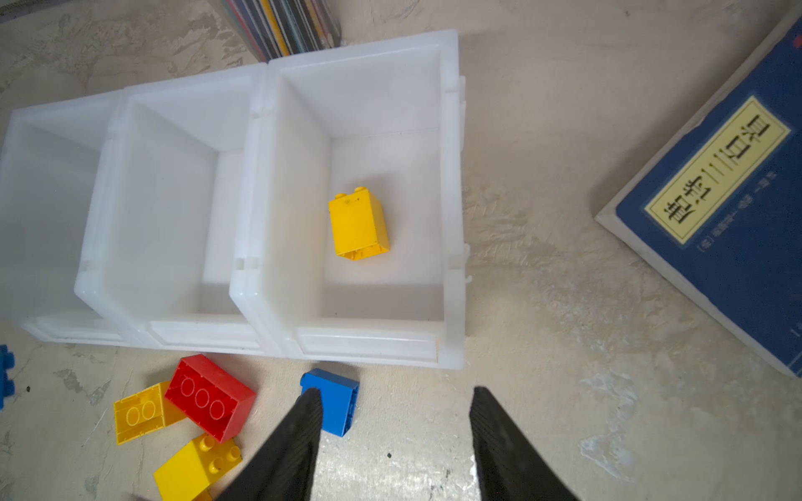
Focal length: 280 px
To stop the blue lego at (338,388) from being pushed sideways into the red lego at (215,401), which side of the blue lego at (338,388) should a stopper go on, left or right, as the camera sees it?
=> Left
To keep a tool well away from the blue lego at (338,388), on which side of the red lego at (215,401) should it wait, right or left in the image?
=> Left
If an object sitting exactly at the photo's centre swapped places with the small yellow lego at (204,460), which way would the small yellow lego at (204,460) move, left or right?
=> Right
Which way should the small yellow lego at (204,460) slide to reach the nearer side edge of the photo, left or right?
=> Left
